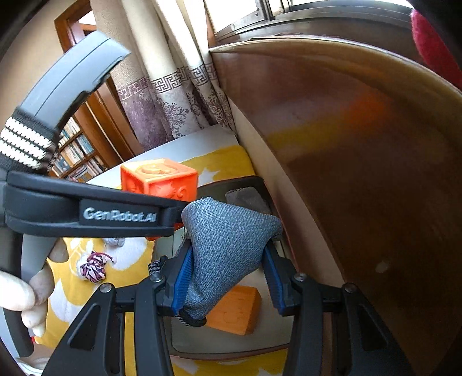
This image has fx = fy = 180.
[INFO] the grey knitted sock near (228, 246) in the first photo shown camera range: 99 millimetres
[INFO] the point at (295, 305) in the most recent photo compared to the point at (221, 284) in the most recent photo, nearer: the point at (295, 305) in the most recent photo
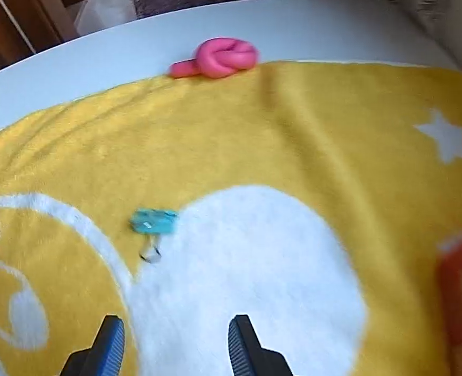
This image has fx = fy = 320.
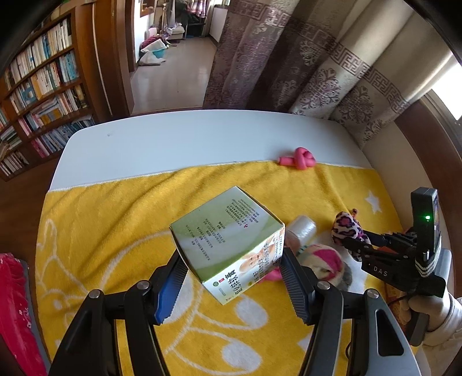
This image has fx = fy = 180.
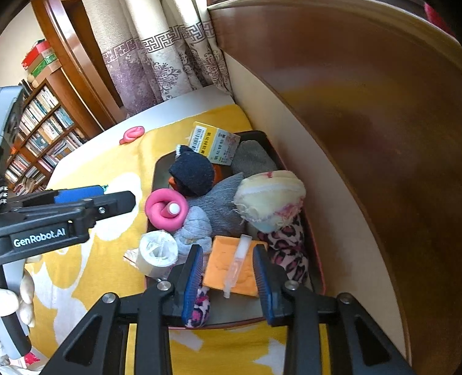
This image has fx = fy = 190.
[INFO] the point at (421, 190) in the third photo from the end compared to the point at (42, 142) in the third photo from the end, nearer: the point at (421, 190) in the third photo from the end
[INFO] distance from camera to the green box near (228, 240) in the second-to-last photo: 89 millimetres
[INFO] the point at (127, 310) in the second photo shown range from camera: 170 millimetres
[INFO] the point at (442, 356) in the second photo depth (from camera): 138 millimetres
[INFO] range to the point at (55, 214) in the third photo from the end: 213 millimetres
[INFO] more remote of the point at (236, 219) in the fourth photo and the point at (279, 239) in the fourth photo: the point at (236, 219) in the fourth photo
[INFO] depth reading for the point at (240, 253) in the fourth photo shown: 163 millimetres
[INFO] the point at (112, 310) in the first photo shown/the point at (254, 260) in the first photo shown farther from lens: the point at (254, 260) in the first photo shown
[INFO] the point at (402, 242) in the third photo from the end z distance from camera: 177 millimetres
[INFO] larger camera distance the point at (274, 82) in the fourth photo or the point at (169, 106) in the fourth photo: the point at (169, 106) in the fourth photo
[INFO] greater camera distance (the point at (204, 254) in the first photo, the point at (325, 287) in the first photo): the point at (204, 254) in the first photo
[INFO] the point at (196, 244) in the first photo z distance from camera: 101 millimetres
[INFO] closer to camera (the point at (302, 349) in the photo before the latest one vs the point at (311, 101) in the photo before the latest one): the point at (302, 349) in the photo before the latest one
